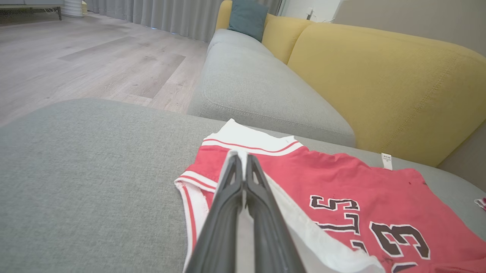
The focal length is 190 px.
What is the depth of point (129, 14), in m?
2.89
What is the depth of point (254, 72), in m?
0.78
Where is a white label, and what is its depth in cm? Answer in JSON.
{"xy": [385, 156], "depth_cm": 36.1}
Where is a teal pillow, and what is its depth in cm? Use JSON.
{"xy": [248, 11], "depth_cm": 228.1}
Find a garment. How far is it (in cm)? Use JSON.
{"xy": [373, 206], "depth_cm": 24.3}
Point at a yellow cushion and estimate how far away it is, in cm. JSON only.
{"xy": [399, 80], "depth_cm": 56.8}
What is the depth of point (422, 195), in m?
0.31
